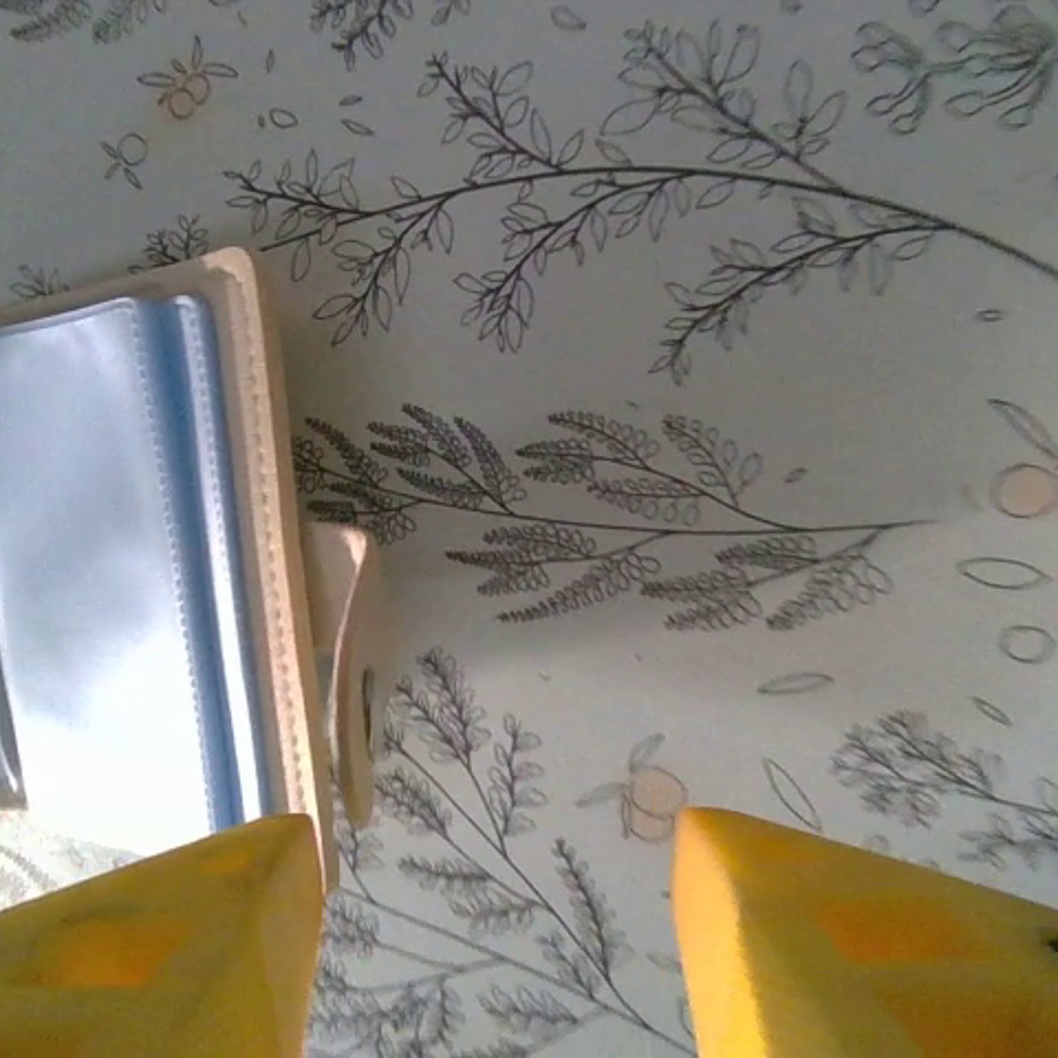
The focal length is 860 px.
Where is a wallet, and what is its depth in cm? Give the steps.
Location: (62, 600)
Edge pixels: (82, 289), (82, 838)
Size in pixels = 838 − 289 = 549 px
Real size ≈ 11.0 cm
Depth = focal length × real size / size in pixels = 860 × 11.0 / 549 = 17.2 cm
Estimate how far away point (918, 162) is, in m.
0.12
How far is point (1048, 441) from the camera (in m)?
0.12
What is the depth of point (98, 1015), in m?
0.06
